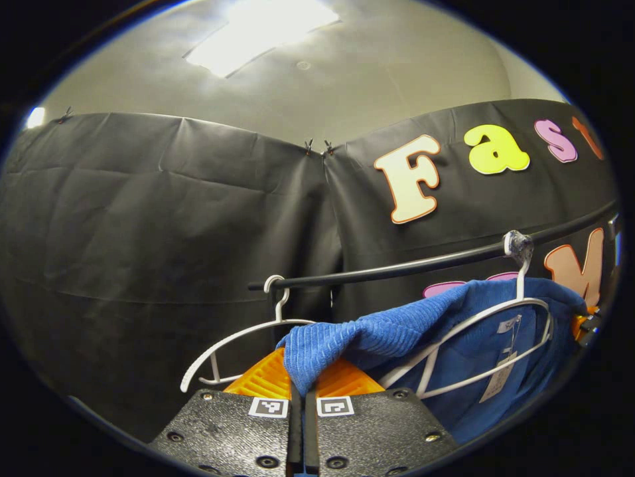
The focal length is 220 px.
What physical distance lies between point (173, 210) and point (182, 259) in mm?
147

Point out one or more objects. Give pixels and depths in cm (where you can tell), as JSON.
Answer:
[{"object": "empty white hanger", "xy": [237, 345]}, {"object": "black rail", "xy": [410, 265], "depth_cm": 23.7}, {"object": "blue garment", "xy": [403, 331]}]

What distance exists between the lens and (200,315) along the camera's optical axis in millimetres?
403

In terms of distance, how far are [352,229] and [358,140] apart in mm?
516

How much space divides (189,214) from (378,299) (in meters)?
0.655

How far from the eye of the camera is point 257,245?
1.931ft

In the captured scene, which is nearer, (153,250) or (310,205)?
(153,250)

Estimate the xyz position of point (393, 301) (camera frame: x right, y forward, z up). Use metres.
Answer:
(0.253, 0.637, -0.234)

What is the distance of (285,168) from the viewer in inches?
32.10

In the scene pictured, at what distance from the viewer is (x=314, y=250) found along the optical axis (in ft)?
2.444

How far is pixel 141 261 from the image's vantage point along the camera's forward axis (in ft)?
1.152

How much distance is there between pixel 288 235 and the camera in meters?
0.684

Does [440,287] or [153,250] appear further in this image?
[440,287]

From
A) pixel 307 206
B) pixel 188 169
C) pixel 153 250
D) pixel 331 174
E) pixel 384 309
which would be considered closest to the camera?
pixel 153 250

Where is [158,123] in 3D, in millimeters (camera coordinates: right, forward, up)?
(-550, 480, 469)

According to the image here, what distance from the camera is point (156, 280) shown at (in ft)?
1.192

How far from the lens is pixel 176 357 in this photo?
12.65 inches

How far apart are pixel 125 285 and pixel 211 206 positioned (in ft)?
1.089
